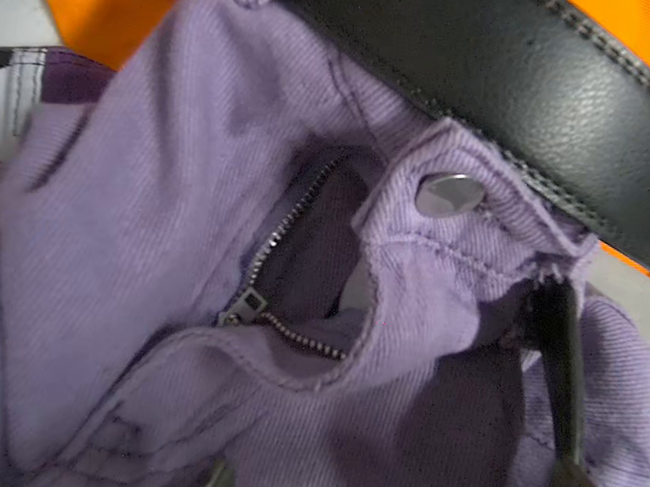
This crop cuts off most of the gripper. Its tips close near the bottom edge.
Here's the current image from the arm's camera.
### how much sideways and how much vertical for the gripper to target the belt seen at [501, 52]
No need to be exact.
Right 1 in and up 3 in.

### Compute the depth of the belt seen at [501, 52] in camera coordinates. No need to be exact.
3 in.

